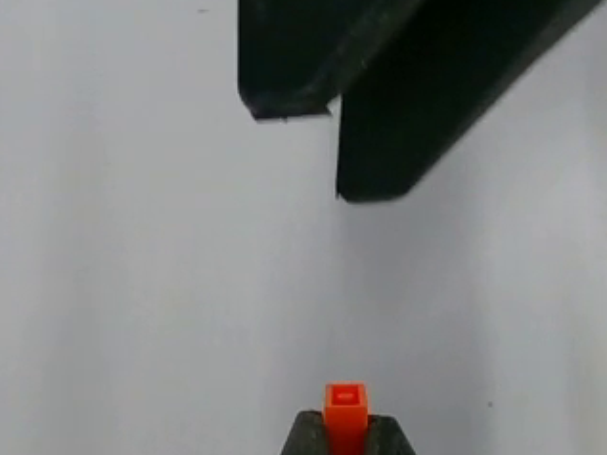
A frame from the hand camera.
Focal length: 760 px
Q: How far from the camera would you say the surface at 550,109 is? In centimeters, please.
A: 34.0 cm.
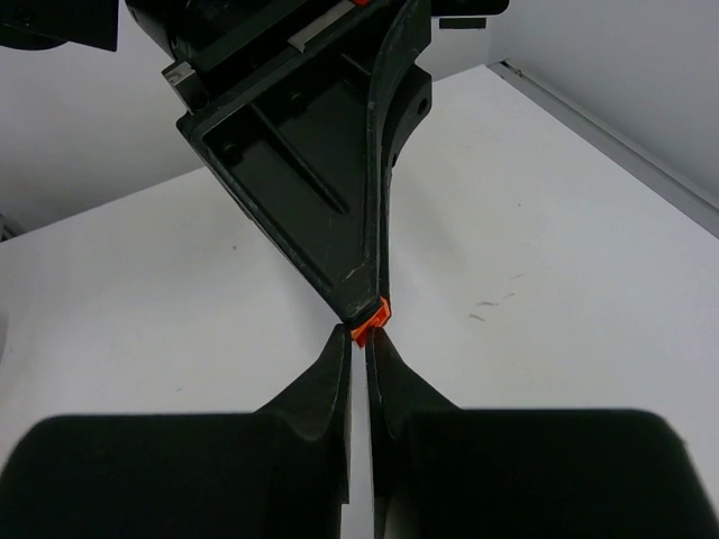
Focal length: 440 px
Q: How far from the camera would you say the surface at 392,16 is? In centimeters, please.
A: 16.3 cm.
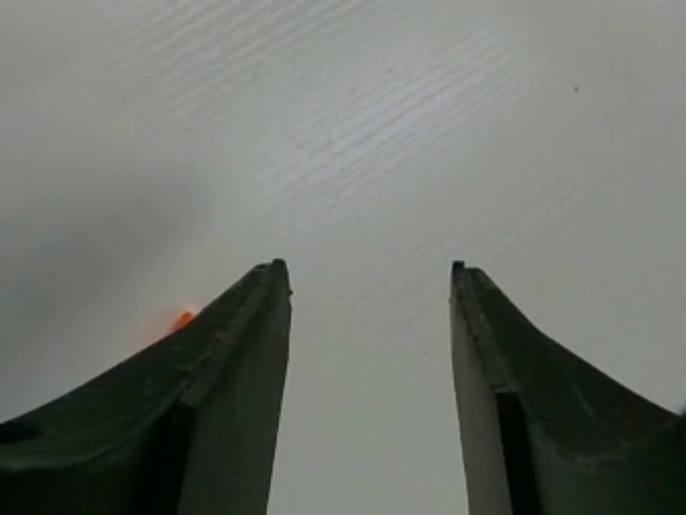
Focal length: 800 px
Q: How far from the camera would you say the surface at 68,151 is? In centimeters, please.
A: 20.1 cm.
